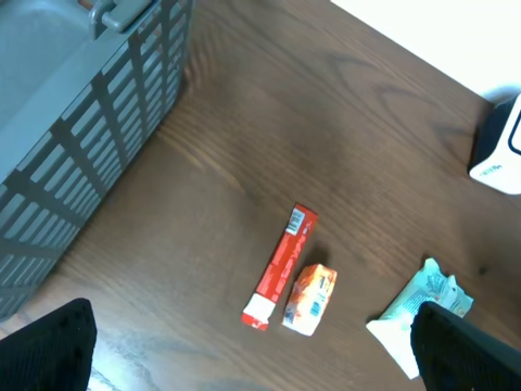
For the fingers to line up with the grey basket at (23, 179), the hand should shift 134 millimeters to the left.
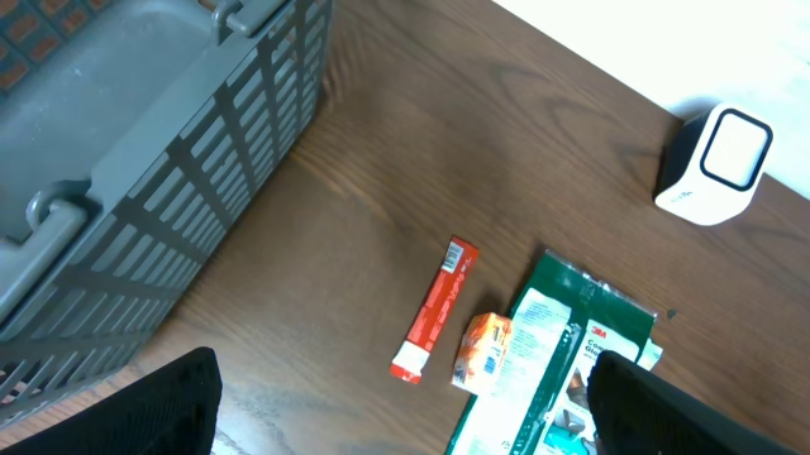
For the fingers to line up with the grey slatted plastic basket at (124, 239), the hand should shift 143 millimeters to the left.
